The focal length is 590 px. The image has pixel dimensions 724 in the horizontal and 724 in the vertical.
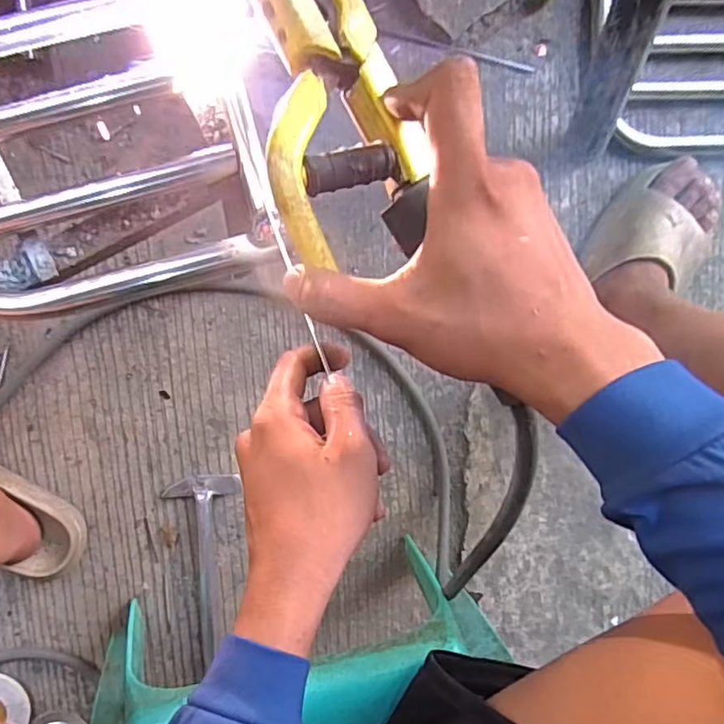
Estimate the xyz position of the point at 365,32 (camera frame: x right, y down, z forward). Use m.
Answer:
(-0.002, -0.152, 0.312)

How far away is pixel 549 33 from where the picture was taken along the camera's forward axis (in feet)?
2.596

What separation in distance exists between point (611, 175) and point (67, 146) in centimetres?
63.7

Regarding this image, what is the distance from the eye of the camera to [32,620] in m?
0.629

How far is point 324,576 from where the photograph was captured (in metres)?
0.271

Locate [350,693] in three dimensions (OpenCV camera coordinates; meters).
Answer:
(-0.009, 0.258, 0.426)

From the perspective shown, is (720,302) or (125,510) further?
(720,302)

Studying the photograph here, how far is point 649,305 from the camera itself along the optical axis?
25.18 inches

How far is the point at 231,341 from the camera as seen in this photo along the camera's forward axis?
0.702m

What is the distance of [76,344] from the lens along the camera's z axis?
2.172ft

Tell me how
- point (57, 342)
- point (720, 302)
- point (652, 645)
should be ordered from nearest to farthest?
point (652, 645), point (57, 342), point (720, 302)

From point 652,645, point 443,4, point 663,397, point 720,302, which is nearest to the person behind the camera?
point 663,397

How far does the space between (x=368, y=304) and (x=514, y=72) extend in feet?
2.011

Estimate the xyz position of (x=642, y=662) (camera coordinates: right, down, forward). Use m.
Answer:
(0.154, 0.170, 0.330)

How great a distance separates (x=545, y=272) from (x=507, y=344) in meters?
0.034

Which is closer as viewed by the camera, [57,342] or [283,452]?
[283,452]

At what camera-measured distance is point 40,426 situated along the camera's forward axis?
0.647 meters

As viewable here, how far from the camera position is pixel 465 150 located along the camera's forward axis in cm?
27.1

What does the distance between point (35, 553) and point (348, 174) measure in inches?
22.36

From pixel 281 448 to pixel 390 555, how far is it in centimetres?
48.2

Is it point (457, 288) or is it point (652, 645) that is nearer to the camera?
point (457, 288)

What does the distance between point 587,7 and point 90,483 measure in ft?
2.634

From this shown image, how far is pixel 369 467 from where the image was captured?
0.301m
